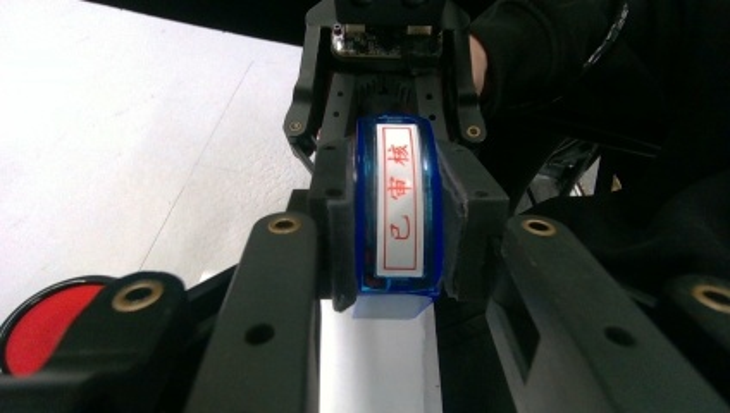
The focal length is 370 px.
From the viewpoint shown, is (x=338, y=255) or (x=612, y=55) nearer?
(x=338, y=255)

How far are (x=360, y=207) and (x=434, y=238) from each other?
0.021 m

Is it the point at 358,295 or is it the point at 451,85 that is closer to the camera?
the point at 358,295

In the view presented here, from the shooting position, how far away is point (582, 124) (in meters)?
0.341

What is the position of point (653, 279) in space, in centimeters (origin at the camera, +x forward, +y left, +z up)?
(27.4, -21.6, -5.5)

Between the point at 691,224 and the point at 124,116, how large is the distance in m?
0.466

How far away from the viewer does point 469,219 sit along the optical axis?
0.278ft

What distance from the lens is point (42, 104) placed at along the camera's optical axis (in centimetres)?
32.3

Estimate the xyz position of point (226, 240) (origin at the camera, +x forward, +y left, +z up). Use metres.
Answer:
(0.267, 0.098, -0.025)

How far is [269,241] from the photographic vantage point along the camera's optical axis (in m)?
0.073

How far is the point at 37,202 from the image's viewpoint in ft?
0.846

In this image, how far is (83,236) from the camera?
24.8 centimetres

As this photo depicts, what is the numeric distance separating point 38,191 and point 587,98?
0.446 m

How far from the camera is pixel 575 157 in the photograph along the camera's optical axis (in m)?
0.825

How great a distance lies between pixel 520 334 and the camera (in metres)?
0.075

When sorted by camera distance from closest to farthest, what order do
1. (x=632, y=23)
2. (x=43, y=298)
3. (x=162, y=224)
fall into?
1. (x=43, y=298)
2. (x=162, y=224)
3. (x=632, y=23)

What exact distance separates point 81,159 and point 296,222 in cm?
29.9

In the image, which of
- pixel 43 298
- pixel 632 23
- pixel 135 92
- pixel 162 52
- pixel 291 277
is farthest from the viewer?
pixel 162 52

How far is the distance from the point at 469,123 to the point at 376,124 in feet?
0.202

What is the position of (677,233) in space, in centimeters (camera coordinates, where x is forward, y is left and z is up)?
(26.8, -22.8, -2.0)

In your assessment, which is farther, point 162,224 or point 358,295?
point 162,224

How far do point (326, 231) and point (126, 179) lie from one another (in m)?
0.266

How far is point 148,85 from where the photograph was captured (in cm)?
37.1
